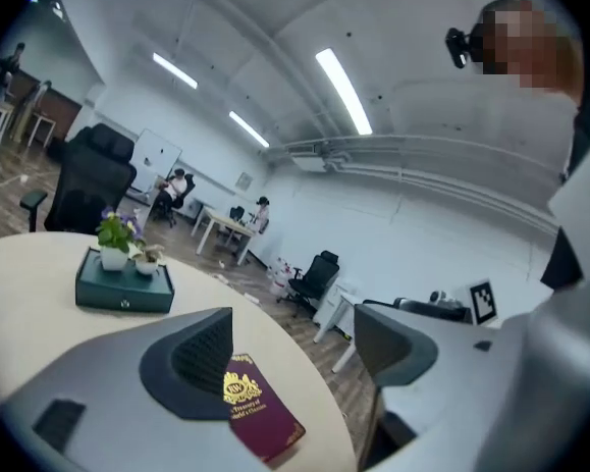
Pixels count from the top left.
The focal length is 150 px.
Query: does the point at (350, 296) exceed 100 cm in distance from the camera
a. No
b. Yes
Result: b. Yes
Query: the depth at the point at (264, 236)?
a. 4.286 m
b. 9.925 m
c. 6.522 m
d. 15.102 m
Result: a. 4.286 m
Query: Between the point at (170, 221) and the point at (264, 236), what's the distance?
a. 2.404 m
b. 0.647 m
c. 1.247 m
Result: a. 2.404 m
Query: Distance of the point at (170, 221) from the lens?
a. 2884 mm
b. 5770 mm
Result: a. 2884 mm
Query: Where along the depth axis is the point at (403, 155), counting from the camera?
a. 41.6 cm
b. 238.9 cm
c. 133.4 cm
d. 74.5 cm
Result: b. 238.9 cm
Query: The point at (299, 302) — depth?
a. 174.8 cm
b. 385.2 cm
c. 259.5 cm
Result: c. 259.5 cm
